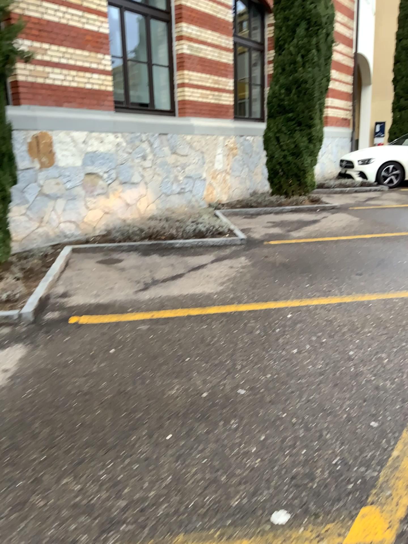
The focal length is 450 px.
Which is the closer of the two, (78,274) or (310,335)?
(310,335)

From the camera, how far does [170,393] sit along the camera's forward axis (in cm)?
258

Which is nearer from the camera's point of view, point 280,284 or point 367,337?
point 367,337

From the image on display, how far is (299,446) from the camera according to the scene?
2.10m

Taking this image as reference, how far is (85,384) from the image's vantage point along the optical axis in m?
2.69

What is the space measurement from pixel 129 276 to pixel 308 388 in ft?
8.49

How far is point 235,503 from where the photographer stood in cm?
178

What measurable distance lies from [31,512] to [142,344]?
1.54 m

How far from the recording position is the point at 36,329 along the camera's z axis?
350 cm

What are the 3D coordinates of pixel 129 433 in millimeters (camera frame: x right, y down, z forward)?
(-362, 825, 2227)

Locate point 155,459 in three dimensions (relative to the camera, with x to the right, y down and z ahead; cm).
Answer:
(-22, 87, 204)

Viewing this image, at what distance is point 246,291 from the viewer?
422cm

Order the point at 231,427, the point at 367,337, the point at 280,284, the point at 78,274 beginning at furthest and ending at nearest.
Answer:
the point at 78,274 > the point at 280,284 > the point at 367,337 > the point at 231,427

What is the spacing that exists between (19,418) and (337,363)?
74.1 inches

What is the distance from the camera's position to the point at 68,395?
2578 mm

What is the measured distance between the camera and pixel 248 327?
11.3 feet

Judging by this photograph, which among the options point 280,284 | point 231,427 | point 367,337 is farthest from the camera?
point 280,284

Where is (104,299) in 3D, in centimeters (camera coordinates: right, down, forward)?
(-90, 30, 409)

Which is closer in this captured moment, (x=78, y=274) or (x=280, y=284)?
(x=280, y=284)

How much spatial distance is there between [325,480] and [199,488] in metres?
0.53

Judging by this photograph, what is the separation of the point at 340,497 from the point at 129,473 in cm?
88

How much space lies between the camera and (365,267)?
15.4 feet

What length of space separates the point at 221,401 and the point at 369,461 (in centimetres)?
81
